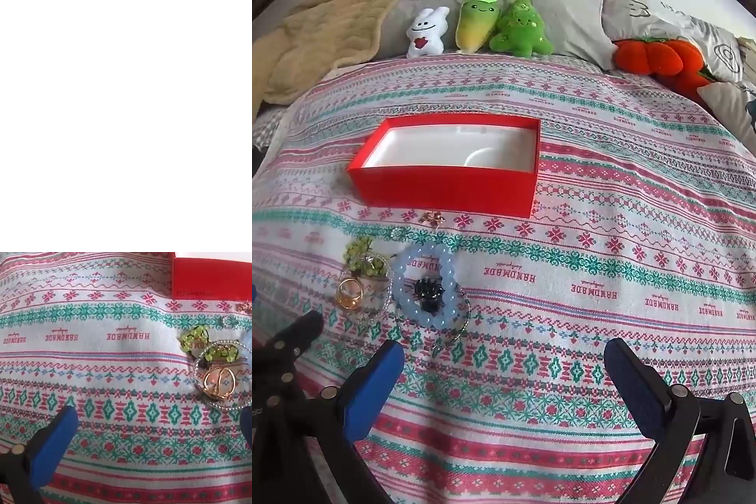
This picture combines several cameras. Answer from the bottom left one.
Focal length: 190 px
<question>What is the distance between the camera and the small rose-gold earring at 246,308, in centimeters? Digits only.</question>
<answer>17.2</answer>
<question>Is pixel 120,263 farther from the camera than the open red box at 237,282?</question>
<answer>yes</answer>
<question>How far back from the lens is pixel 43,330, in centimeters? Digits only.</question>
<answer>19.3</answer>
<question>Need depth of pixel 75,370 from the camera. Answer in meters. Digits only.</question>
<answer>0.175</answer>
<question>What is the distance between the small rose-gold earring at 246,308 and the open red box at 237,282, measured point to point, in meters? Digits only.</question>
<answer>0.035</answer>
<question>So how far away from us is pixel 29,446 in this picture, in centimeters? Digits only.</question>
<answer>7.5</answer>
